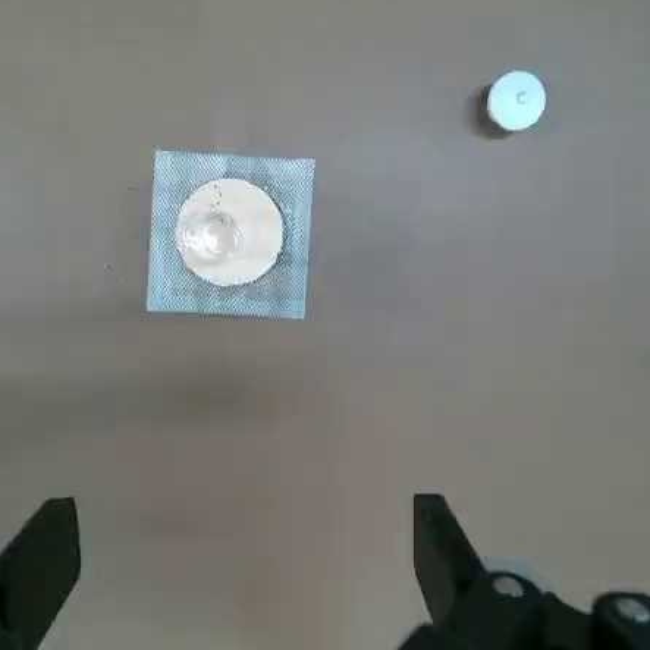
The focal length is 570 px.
The sideways correction needed to align the end effector with the round beige disc is 3.3 cm left.
Looking down the gripper's axis, the fingertips are behind the round beige disc by 29.2 cm.
